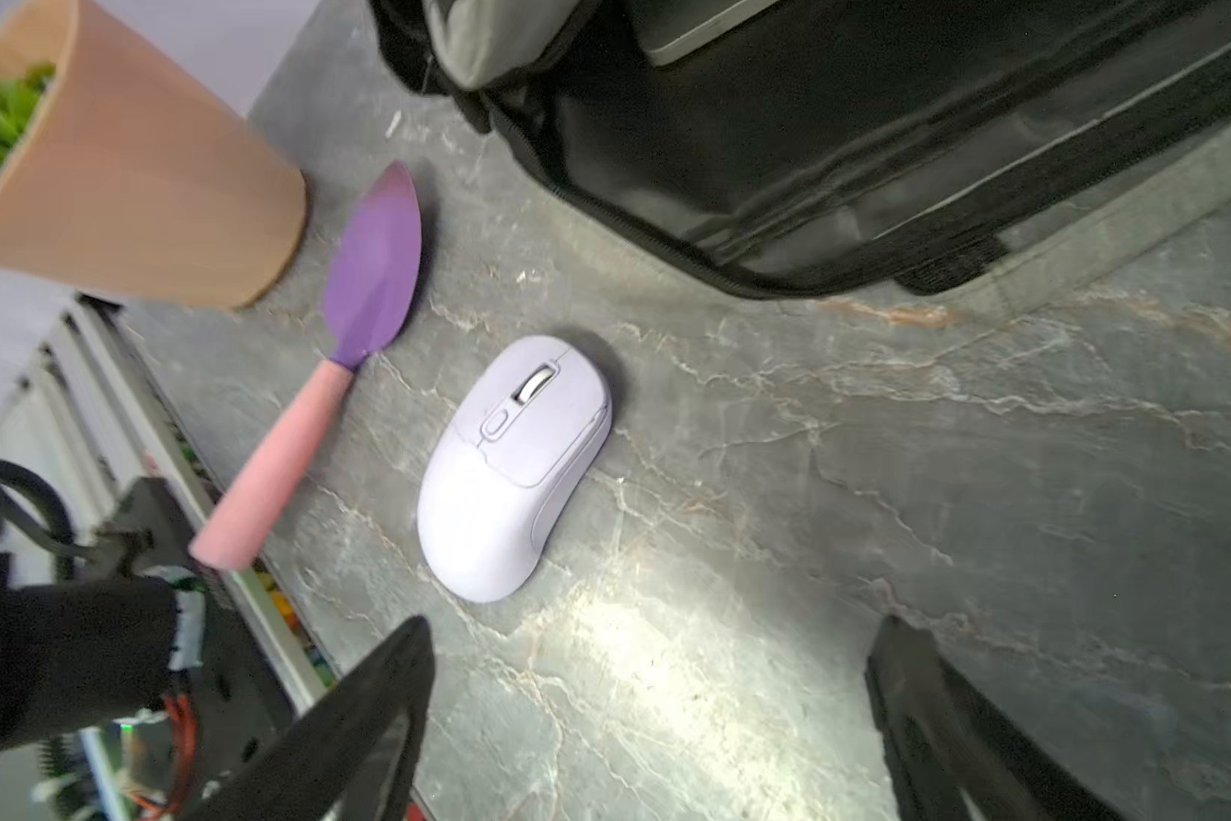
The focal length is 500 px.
object width the mouse (mm) = 56
depth of the bag at [973, 71] (mm) = 173
distance the mouse at [527, 430] to the bag at [973, 71] (mm) = 199
